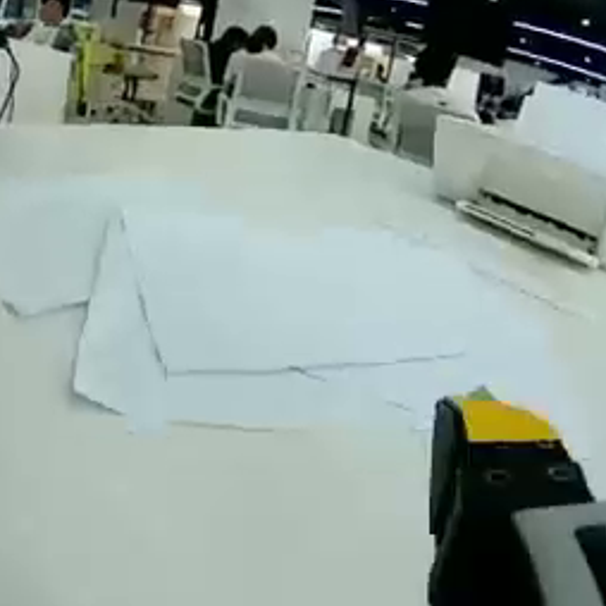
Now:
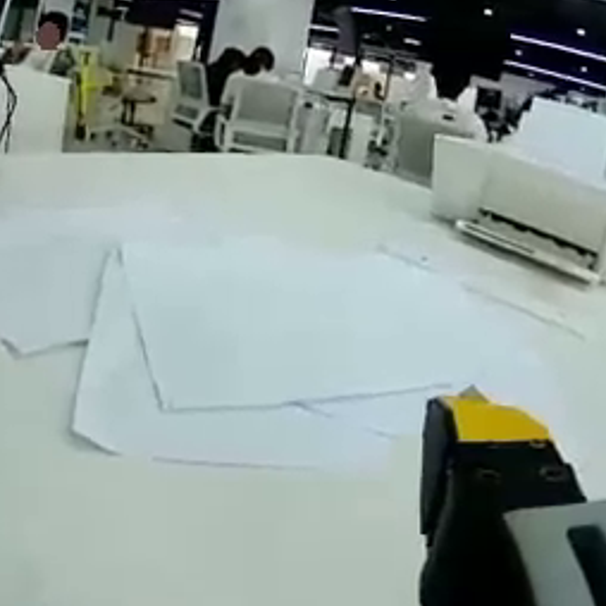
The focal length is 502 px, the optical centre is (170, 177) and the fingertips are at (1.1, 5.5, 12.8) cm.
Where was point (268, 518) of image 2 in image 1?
[269, 483]
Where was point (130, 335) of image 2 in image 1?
[131, 299]
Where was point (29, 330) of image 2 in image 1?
[31, 292]
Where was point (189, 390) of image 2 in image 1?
[190, 354]
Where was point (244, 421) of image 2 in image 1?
[245, 385]
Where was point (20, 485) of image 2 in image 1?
[20, 446]
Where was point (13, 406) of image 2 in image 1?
[13, 367]
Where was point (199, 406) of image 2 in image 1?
[200, 370]
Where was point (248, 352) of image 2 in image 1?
[250, 319]
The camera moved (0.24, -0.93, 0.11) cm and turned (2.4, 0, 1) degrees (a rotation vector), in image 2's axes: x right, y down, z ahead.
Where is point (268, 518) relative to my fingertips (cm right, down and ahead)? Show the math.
Same point in image 1: (269, 483)
Lens distortion: too large to triangulate
Estimated depth ≈ 18.0 cm
Right of the camera ≈ 4.3 cm
Down from the camera ≈ 15.0 cm
From the fingertips = (right, down, depth) − fingertips = (4.3, 15.0, 18.0) − (1.1, 5.5, 12.8) = (3.2, 9.5, 5.2) cm
Between the fingers? no
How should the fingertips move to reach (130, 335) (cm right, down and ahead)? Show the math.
Same point in image 1: (131, 299)
Lens distortion: too large to triangulate
Estimated depth ≈ 31.6 cm
Right of the camera ≈ -2.6 cm
Down from the camera ≈ 10.3 cm
From the fingertips = (right, down, depth) − fingertips = (-2.6, 10.3, 31.6) − (1.1, 5.5, 12.8) = (-3.7, 4.8, 18.8) cm
Between the fingers? no
